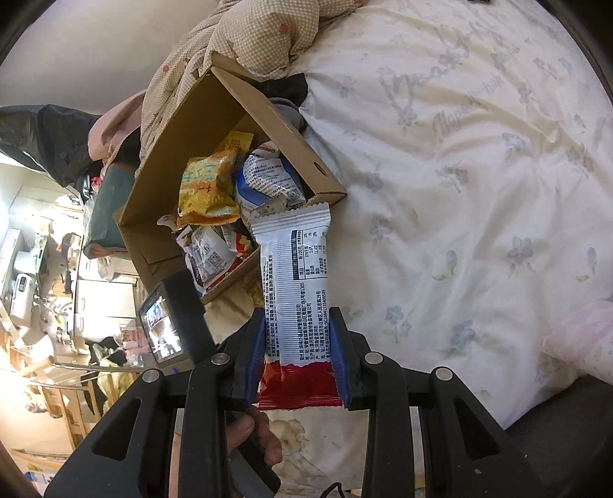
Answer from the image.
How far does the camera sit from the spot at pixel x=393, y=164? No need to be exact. 20 cm
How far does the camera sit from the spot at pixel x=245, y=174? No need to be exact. 22 cm
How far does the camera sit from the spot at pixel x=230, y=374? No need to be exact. 7 cm
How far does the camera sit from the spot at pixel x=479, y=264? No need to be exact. 14 cm
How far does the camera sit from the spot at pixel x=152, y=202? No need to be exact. 31 cm
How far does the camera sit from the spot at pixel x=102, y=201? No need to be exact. 57 cm
